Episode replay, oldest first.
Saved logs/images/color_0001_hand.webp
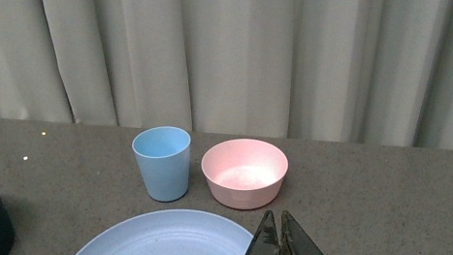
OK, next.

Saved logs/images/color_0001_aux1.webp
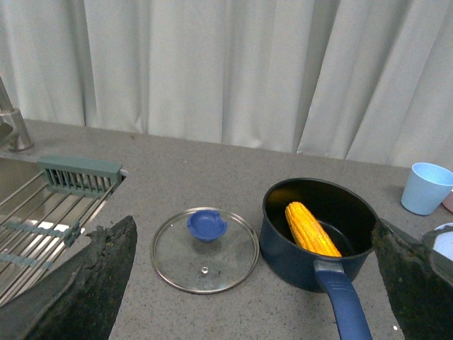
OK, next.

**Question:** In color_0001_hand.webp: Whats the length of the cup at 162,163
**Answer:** Approximately 10.4 centimeters

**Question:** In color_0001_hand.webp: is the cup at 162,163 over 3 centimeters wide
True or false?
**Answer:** True

